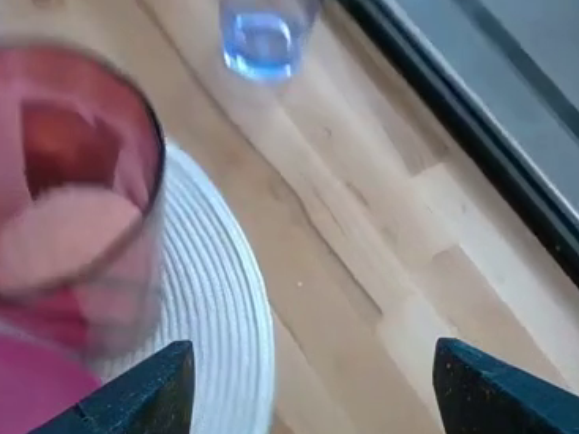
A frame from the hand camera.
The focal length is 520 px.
which way to nudge the arm for the cup @ (5,196), left or right
Tell me briefly.
Answer:
Left, no doubt.
Would a 20 cm advance of the TCP along its approach vector fall short of the cup @ (5,196)? (Y/N)
Answer:
N
How far up or down in the gripper frame must the TCP shift to be aligned with the cup @ (5,196)? Tell me briefly.
Answer:
Just 1.3 cm up.
